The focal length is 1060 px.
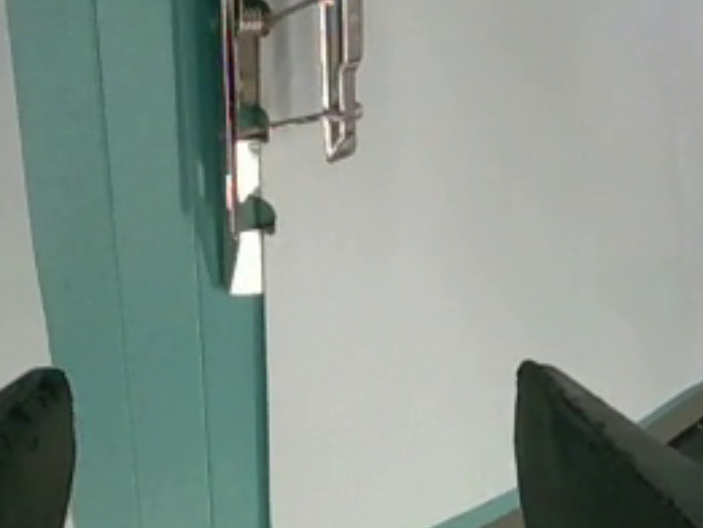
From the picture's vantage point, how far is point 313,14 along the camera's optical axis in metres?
0.226

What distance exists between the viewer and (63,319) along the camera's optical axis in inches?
8.86

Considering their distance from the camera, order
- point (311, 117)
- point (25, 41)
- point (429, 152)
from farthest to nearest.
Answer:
point (429, 152) > point (311, 117) > point (25, 41)

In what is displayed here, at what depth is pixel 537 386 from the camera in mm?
138

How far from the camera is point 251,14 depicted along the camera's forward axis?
220 millimetres

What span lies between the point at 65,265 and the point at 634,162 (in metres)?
0.197

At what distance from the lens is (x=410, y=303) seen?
0.962 feet

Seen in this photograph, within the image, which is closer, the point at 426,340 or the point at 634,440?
the point at 634,440

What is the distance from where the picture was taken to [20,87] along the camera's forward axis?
203 millimetres

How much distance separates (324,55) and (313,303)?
0.071 meters

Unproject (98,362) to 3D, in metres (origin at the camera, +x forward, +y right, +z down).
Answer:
(0.234, -0.057, 0.022)

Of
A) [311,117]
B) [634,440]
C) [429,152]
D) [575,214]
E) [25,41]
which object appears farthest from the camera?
[575,214]

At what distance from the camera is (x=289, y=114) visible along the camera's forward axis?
9.52 inches

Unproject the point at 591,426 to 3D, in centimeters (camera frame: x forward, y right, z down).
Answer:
(11.7, 2.6, 1.8)

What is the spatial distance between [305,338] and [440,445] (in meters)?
0.073

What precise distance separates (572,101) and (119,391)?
158 mm

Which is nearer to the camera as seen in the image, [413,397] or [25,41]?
[25,41]

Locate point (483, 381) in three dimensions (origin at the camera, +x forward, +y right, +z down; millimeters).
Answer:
(326, 40, 36)

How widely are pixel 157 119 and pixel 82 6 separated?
0.099ft

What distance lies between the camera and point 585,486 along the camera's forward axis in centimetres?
11.3

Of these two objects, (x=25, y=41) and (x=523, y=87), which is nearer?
(x=25, y=41)

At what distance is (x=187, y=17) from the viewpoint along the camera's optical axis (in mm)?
223

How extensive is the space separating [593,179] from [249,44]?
0.482 feet
